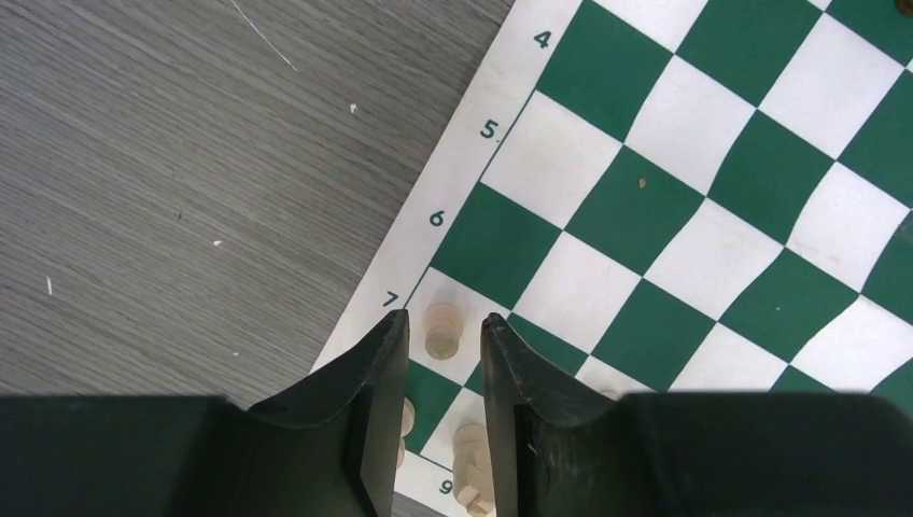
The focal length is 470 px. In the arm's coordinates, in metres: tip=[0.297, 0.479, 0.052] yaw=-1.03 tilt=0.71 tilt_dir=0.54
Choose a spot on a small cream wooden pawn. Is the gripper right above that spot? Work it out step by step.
Small cream wooden pawn: at (441, 322)
Where the gripper would land: (442, 297)
Error right in the picture ≈ -0.001 m
Error up in the picture ≈ -0.009 m
Picture right, in the arm's axes = (cos(yaw), sin(yaw)) = (cos(-1.03), sin(-1.03)) = (0.515, -0.857)
Picture up, in the arm's axes = (-sin(yaw), cos(yaw)) = (0.857, 0.515)
Move = error right * picture right + error up * picture up = -0.001 * (0.515, -0.857) + (-0.009) * (0.857, 0.515) = (-0.008, -0.004) m
Goal = tip + move = (0.297, 0.479) + (-0.008, -0.004) = (0.289, 0.475) m
Distance to move = sqrt((-0.008)^2 + (-0.004)^2) = 0.009 m
Lined up (within 0.02 m)? 0.009 < 0.02, so yes
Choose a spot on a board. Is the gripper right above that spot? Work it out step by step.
Board: at (657, 205)
Where the gripper would land: (442, 297)
Error right in the picture ≈ 0.081 m
Error up in the picture ≈ 0.035 m
Picture right, in the arm's axes = (cos(yaw), sin(yaw)) = (cos(-1.03), sin(-1.03)) = (0.515, -0.857)
Picture up, in the arm's axes = (-sin(yaw), cos(yaw)) = (0.857, 0.515)
Move = error right * picture right + error up * picture up = 0.081 * (0.515, -0.857) + 0.035 * (0.857, 0.515) = (0.072, -0.051) m
Goal = tip + move = (0.297, 0.479) + (0.072, -0.051) = (0.369, 0.428) m
Distance to move = sqrt(0.072^2 + (-0.051)^2) = 0.088 m
Lined up (within 0.02 m)? 0.088 >= 0.02, so no
